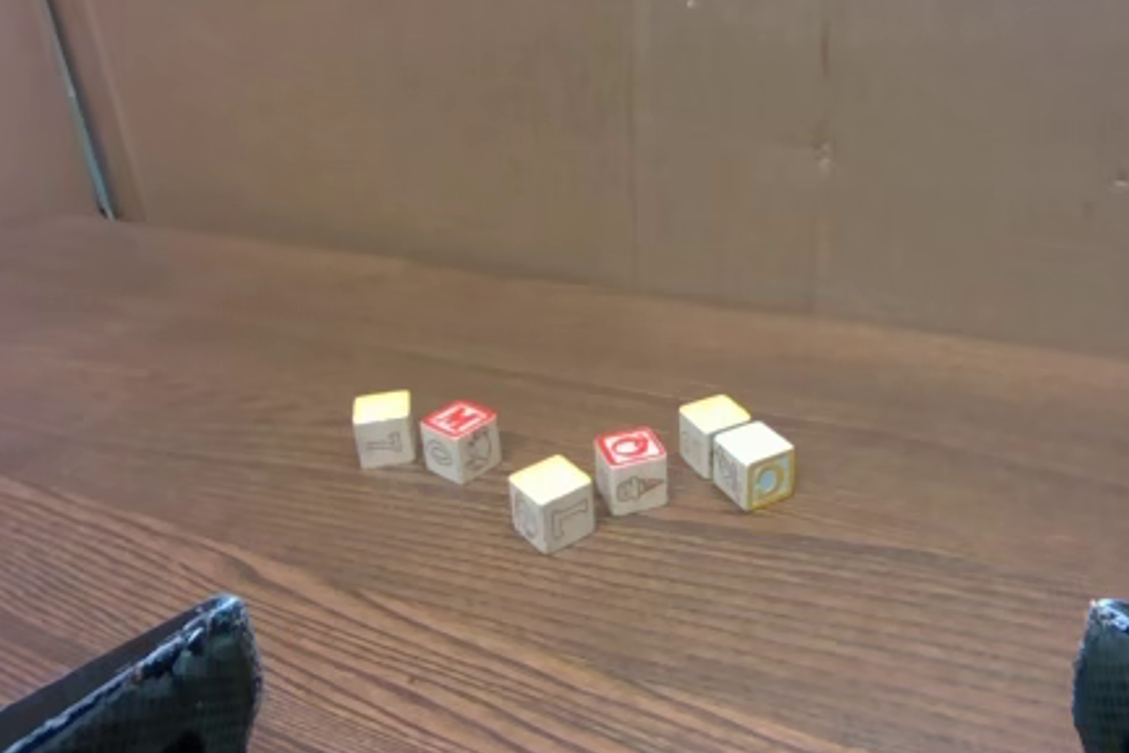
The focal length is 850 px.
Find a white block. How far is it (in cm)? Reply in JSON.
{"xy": [550, 485], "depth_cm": 40.2}
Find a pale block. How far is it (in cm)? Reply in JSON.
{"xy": [712, 414], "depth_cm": 45.8}
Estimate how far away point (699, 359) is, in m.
0.587
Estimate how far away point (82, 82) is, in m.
0.933
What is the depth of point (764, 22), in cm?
58.9
